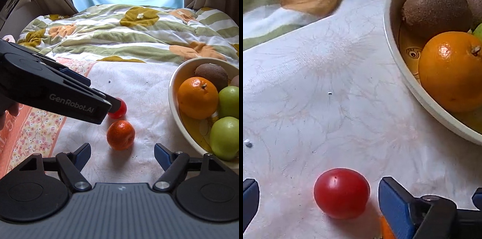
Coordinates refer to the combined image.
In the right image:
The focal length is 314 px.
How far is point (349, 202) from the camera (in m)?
0.178
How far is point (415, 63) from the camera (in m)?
0.246
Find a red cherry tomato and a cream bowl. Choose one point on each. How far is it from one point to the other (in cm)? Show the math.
Red cherry tomato: pixel (342, 193), depth ≈ 17.8 cm
Cream bowl: pixel (398, 58), depth ≈ 21.2 cm
Offset across the image ≈ 9.5 cm
Depth offset = 21.2 - 17.8 = 3.4 cm
Total distance = √(offset across the image² + depth offset²) = √(9.5² + 3.4²) = 10.1 cm
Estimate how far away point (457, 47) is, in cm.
19.7
